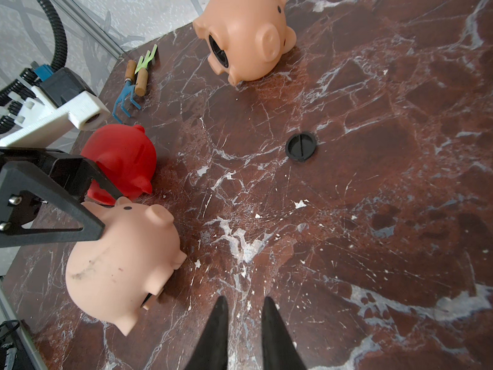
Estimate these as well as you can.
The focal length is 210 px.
Question: Suppose scene points in front of the lens get negative z values. Which object's z is the maximum of the two, the tan piggy bank at (123, 266) or the red piggy bank at (118, 147)?
Answer: the tan piggy bank

Question: If this image were spun half a turn, would the gripper appear left of the red piggy bank at (118, 147)?
Answer: yes

Question: If I pad the canvas so the red piggy bank at (118, 147) ends up centred, which side needs no padding, right or left?
Answer: right

